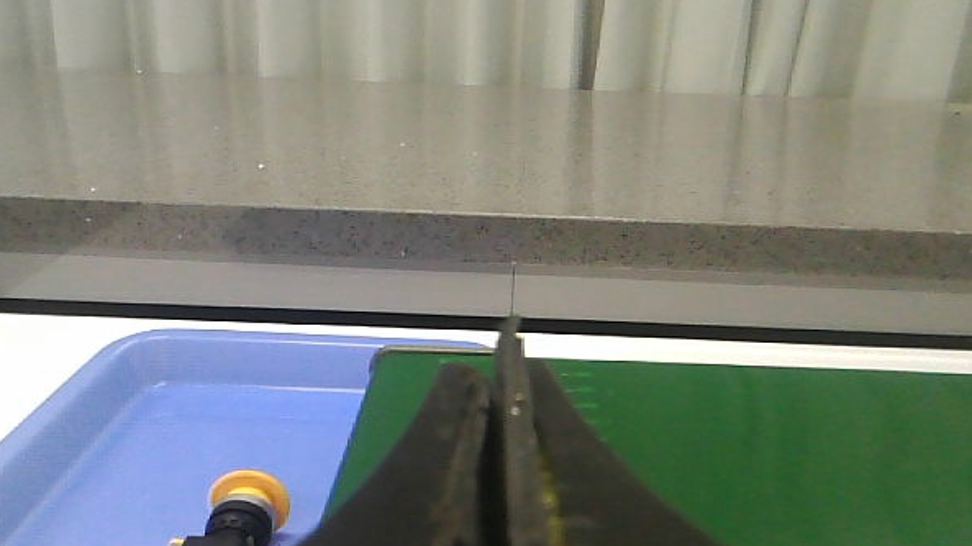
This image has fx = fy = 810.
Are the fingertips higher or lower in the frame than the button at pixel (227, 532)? higher
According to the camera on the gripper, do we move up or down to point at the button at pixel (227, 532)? down
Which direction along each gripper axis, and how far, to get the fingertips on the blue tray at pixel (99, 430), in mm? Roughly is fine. 212 mm left, 188 mm down, 289 mm forward
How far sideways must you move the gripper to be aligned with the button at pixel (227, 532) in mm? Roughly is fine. 109 mm left
